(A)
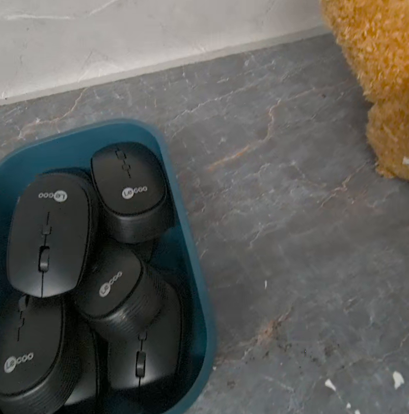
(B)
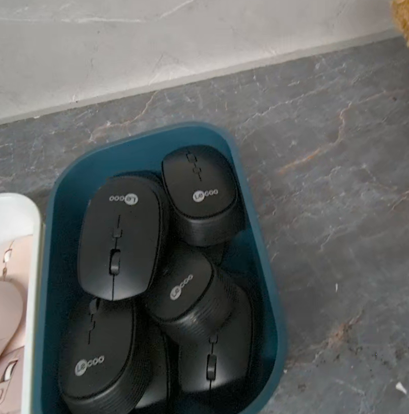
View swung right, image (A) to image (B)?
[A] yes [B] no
[B] no
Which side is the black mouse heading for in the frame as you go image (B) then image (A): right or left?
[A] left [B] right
[A] left
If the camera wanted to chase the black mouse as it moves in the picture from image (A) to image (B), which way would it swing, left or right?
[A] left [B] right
[B] right
